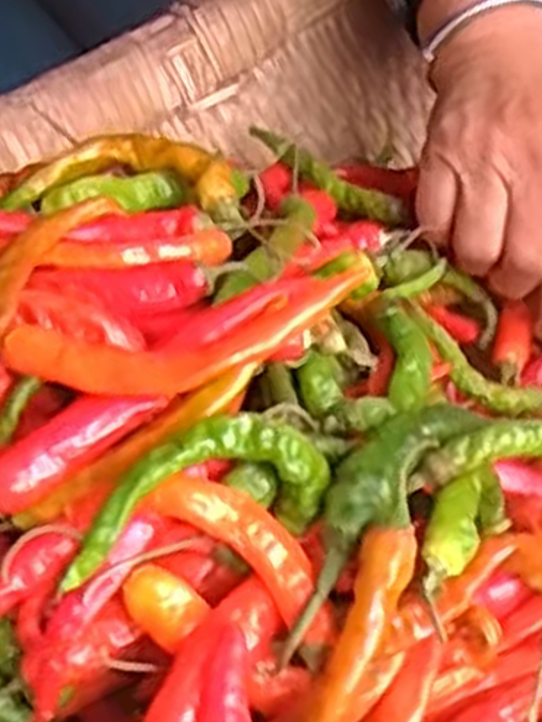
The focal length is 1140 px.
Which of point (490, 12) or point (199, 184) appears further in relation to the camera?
point (490, 12)

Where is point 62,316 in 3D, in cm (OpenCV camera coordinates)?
(-6.1, -1.3, 33.5)

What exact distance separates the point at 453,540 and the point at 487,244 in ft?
0.55

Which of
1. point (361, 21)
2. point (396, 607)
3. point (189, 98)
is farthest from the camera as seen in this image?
point (361, 21)

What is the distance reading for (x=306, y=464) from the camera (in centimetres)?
31.1

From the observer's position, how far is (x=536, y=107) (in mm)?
438

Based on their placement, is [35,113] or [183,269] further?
[35,113]

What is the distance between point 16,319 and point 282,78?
27.0 cm

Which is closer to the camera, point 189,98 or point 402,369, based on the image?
point 402,369

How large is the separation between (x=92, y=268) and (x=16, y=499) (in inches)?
3.09

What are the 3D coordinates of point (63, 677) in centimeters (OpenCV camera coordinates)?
(-5.5, 8.4, 30.7)

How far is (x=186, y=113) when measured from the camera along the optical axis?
0.53 metres

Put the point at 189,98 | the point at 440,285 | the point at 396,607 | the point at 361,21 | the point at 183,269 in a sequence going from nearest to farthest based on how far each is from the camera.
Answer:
the point at 396,607 → the point at 183,269 → the point at 440,285 → the point at 189,98 → the point at 361,21

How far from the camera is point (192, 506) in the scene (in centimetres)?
30.2

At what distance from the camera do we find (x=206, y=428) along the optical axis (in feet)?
0.99

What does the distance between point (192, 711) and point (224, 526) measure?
0.05 metres

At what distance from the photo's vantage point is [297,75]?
56.1cm

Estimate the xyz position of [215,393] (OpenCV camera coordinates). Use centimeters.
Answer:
(-1.6, 0.9, 32.8)

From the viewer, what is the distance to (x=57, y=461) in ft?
1.05

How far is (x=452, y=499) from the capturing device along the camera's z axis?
1.029ft

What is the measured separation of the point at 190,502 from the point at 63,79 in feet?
0.84

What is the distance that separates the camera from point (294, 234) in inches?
15.14

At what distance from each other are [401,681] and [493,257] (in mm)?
197
